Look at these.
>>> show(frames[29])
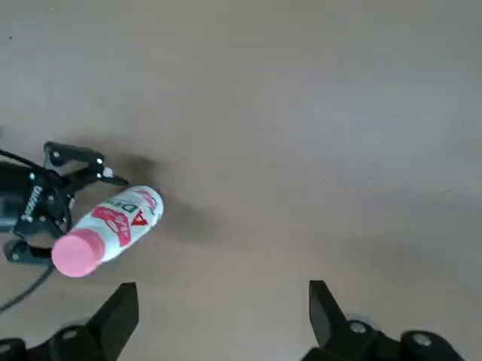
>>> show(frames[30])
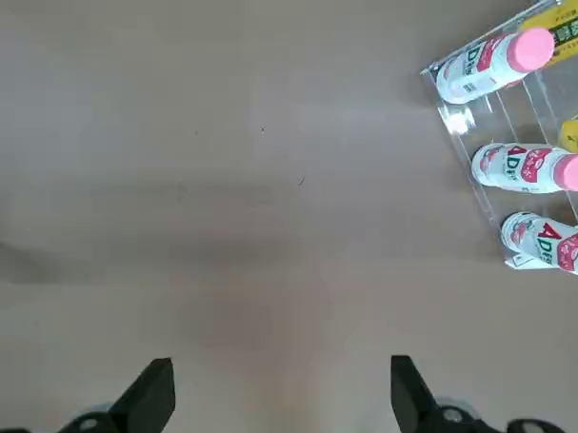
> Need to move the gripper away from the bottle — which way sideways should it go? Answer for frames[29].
right
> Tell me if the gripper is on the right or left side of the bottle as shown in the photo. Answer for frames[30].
left
